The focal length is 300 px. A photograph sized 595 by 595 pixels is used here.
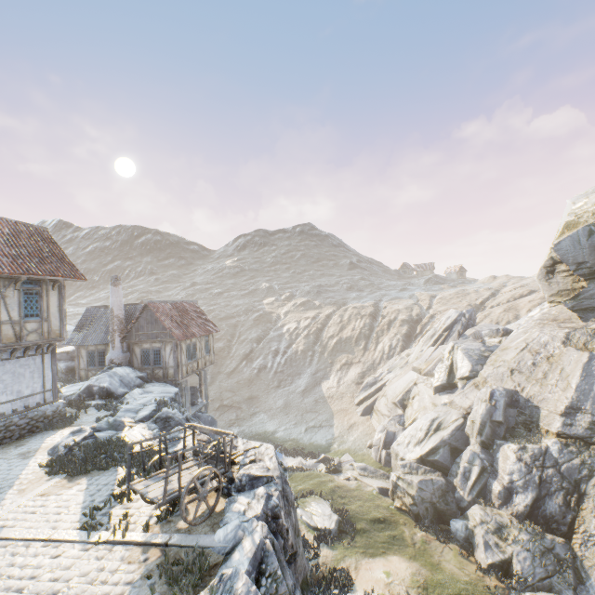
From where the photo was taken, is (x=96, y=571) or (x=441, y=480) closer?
(x=96, y=571)

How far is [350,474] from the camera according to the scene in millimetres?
24078

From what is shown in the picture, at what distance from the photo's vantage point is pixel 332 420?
34.3 meters

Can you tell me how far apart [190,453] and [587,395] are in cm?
2064

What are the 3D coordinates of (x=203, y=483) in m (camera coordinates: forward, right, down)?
(7.23, -2.29, 4.53)

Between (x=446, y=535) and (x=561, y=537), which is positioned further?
(x=446, y=535)

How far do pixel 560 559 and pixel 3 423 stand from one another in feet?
82.2

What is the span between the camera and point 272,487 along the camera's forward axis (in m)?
7.75

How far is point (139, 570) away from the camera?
5746mm

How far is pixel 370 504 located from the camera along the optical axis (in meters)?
19.7

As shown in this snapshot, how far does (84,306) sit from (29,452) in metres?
83.2

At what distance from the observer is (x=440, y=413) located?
24.2 metres

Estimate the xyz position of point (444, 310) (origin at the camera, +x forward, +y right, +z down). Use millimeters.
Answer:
(50375, 24951, 2283)

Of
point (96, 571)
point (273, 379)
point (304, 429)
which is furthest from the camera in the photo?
point (273, 379)

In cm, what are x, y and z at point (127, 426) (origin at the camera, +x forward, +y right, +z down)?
(1290, -736, 558)

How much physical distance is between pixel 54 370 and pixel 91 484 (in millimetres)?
8429

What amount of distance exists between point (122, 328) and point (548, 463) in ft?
92.7

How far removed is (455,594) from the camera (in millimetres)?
12125

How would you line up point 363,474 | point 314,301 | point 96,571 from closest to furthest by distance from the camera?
1. point 96,571
2. point 363,474
3. point 314,301

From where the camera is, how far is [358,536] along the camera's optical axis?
1642 cm

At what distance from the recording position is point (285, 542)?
7184 mm

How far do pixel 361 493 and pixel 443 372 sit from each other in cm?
1282

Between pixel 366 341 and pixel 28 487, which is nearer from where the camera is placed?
pixel 28 487
